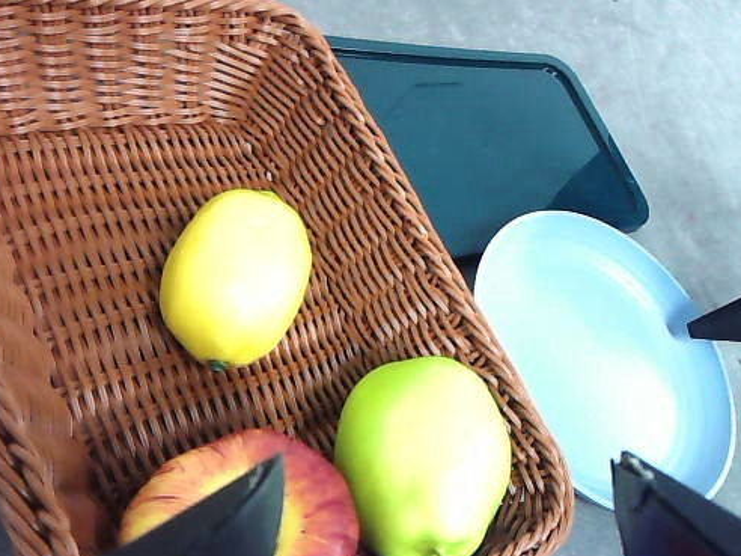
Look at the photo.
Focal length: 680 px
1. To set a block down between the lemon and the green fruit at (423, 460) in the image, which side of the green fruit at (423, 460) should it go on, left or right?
left
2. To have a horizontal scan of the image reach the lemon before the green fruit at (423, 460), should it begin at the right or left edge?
left
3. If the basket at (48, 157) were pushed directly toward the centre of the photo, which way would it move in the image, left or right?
right
